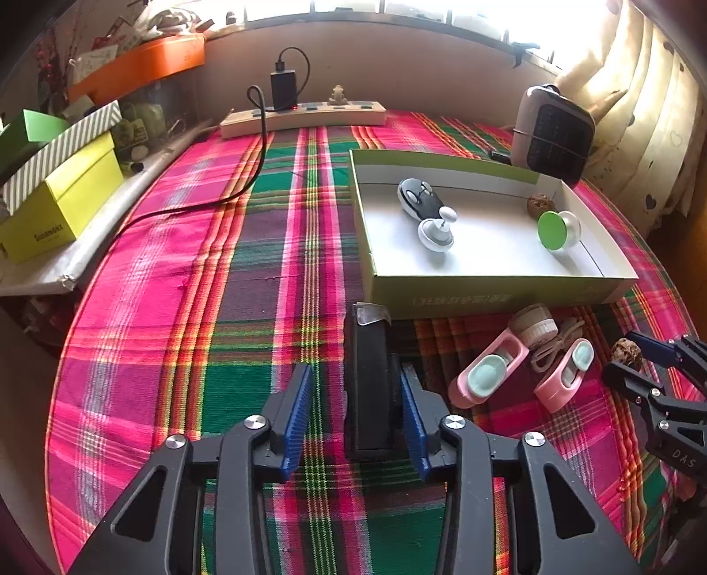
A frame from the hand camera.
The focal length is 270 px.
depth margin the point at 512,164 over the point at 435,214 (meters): 0.096
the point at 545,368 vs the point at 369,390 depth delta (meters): 0.024
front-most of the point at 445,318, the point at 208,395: point at 208,395
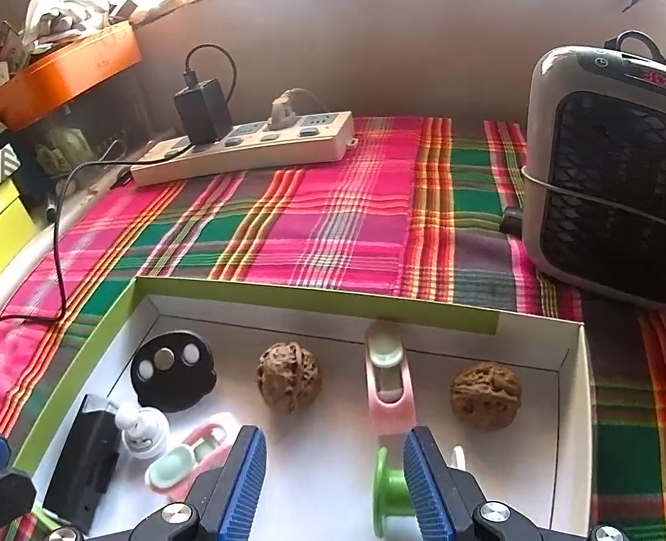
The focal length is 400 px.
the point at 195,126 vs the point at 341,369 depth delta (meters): 0.205
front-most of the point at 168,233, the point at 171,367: point at 171,367
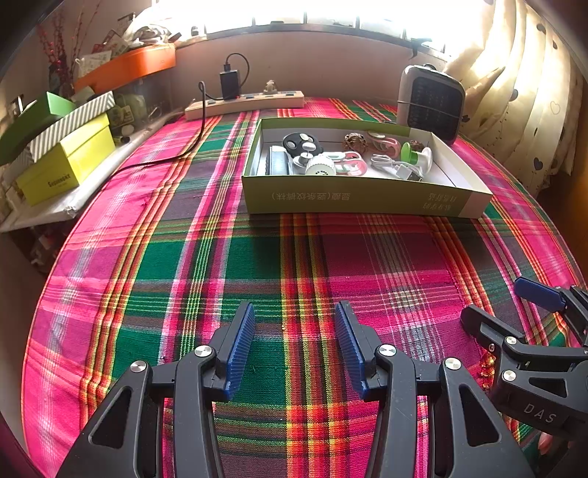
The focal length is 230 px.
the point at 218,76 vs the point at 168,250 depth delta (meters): 0.307
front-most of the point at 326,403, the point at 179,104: point at 326,403
